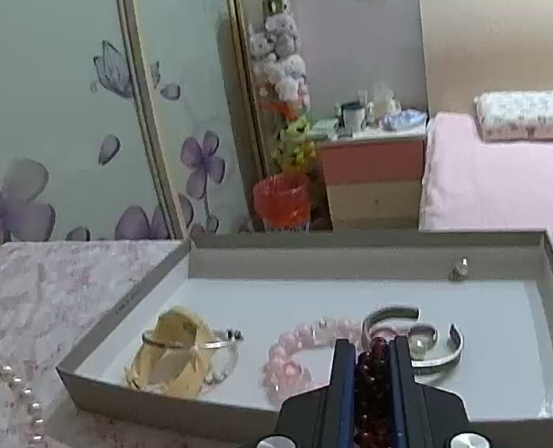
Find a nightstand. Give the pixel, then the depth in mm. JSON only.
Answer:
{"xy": [372, 168], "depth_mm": 2006}

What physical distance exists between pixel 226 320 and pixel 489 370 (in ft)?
0.68

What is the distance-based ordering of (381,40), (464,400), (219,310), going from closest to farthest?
(464,400) < (219,310) < (381,40)

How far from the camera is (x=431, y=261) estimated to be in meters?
0.39

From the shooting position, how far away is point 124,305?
0.38 metres

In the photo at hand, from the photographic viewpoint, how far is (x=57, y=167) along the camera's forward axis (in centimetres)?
129.7

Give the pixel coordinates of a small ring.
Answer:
(458, 269)

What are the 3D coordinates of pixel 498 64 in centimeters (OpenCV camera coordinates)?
(95.5, -72.0, 190.7)

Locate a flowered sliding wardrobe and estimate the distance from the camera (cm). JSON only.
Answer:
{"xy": [18, 35], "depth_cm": 111.4}

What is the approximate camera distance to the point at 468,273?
36.9 centimetres

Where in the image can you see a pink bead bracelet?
(299, 353)

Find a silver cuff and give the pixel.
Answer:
(420, 342)

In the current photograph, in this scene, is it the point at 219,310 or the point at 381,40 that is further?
the point at 381,40

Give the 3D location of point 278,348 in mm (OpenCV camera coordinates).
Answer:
(0, 83, 321)

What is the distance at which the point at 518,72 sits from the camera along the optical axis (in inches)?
74.22

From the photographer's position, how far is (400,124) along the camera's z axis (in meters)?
1.99

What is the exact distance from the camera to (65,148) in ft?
4.35

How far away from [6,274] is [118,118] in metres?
1.07

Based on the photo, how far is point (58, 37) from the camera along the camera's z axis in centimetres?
126.4

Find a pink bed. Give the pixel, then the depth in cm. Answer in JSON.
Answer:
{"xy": [532, 183], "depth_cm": 126.6}

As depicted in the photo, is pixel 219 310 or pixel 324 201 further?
pixel 324 201

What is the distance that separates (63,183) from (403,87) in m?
1.56

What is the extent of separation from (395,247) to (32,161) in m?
1.13
